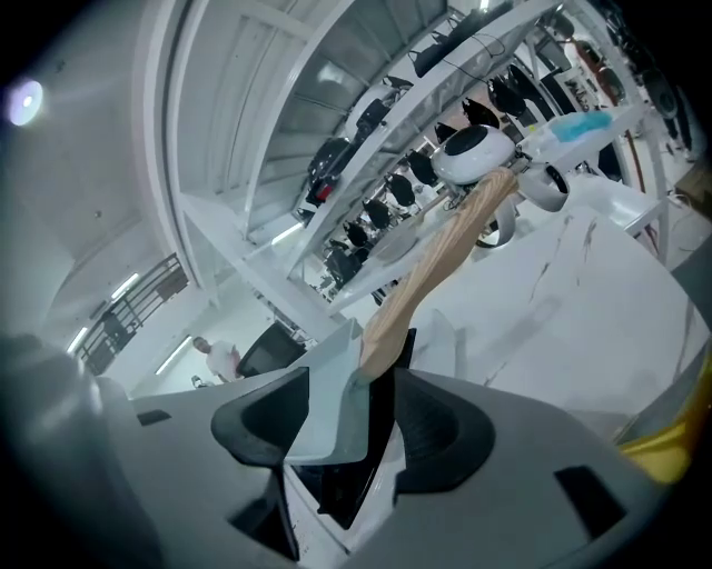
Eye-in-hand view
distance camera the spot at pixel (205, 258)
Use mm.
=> 1952
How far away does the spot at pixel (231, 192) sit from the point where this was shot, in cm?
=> 175.4
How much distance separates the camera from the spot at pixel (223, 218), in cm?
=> 109.0
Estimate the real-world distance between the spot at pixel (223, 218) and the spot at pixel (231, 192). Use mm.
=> 1097
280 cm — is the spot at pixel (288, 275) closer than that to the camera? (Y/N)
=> Y
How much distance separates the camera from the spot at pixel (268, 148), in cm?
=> 59.6
